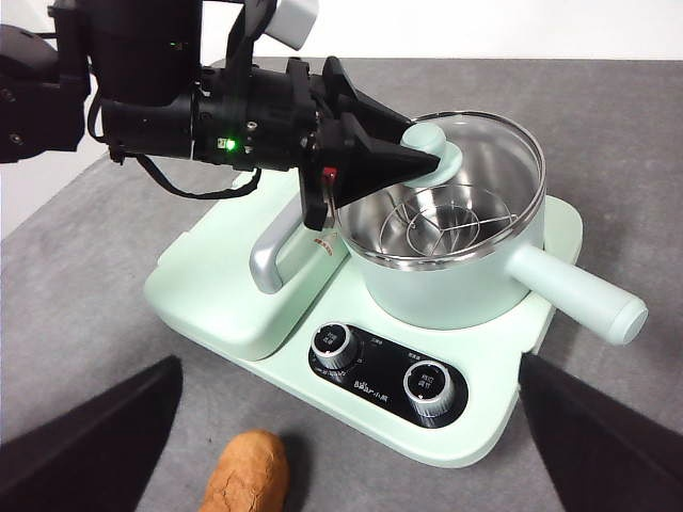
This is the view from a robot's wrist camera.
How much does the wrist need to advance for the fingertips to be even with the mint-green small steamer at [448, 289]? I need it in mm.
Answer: 202 millimetres
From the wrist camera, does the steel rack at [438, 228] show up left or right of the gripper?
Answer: Right
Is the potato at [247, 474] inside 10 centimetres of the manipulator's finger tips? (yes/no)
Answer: No
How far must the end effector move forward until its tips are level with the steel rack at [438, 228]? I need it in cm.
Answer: 27.7 centimetres
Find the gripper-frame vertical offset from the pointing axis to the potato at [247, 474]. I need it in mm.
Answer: 210 millimetres down
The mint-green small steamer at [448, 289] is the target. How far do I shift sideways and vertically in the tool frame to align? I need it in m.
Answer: 0.069 metres to the right, 0.073 metres down
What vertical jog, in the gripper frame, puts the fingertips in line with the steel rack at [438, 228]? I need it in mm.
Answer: 53 millimetres down
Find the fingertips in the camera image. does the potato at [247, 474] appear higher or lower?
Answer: Lower
